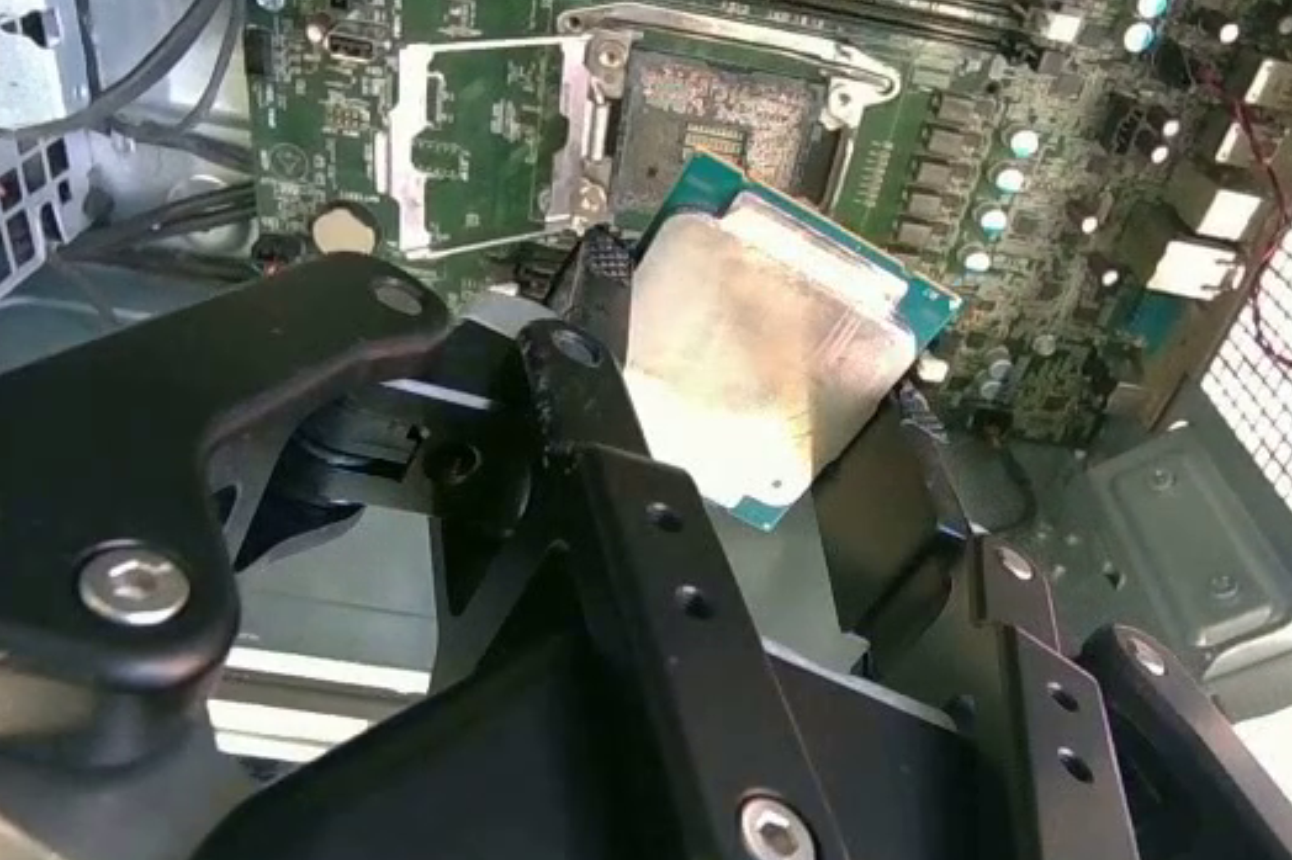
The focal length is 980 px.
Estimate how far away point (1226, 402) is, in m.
0.29
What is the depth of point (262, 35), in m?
0.29
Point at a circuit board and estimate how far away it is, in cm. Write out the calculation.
Position in the image: (943, 30)
Opposite edges: (255, 135), (1206, 135)
Size in the image = 1206 - 255 = 951 px
True size ≈ 29.4 cm
Depth = focal length * true size / size in the image = 980 * 29.4 / 951 = 30.3 cm
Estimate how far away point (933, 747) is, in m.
0.09
